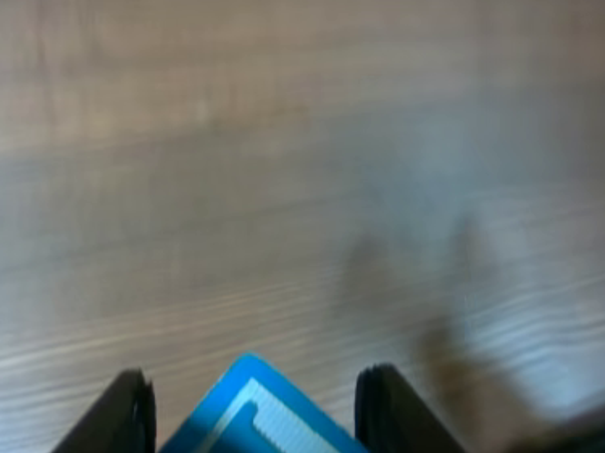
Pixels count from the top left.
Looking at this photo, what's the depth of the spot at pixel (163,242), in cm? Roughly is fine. Maybe 38 centimetres.
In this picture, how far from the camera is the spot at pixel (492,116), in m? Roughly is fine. I'd say 0.49 metres.
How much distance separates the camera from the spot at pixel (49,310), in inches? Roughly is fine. It's about 14 inches away.
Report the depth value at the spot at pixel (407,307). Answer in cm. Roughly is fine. Close to 46 centimetres.
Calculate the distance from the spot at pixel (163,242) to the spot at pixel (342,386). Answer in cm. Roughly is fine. About 19 centimetres apart.
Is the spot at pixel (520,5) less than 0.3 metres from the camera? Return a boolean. false
